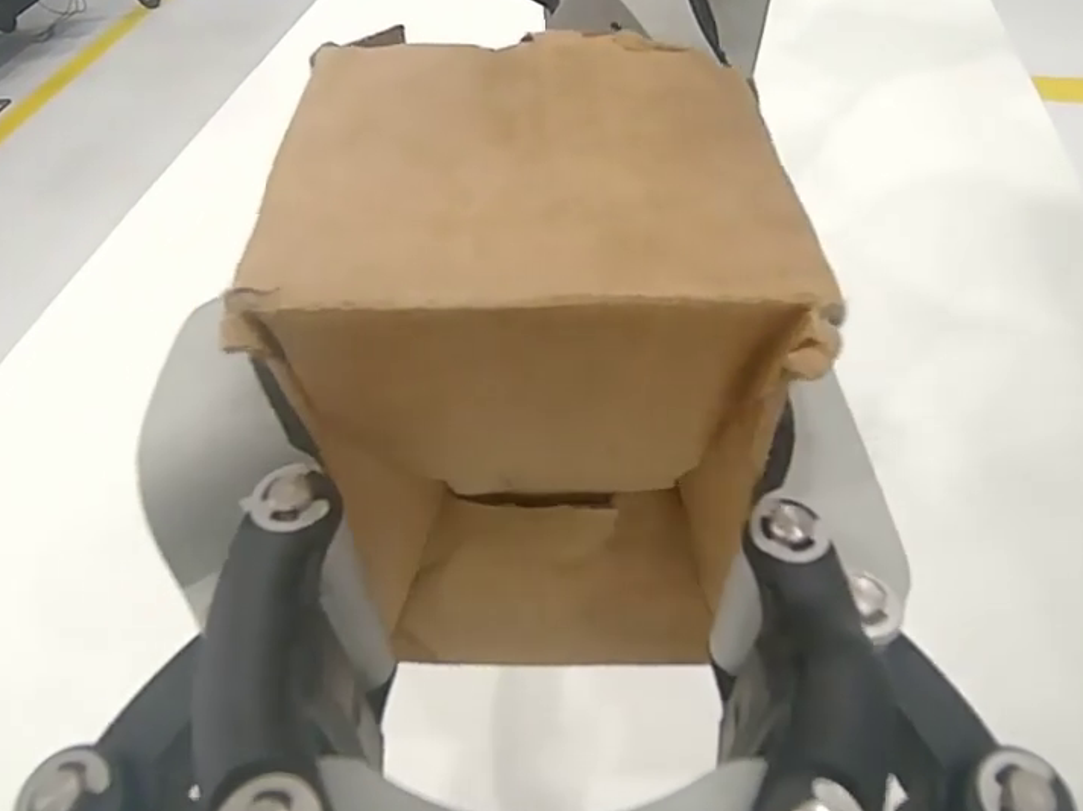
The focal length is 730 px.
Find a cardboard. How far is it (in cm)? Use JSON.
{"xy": [536, 287], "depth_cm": 7.8}
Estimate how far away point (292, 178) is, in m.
0.094
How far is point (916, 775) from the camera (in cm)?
7.1
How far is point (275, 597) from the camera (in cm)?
7.7
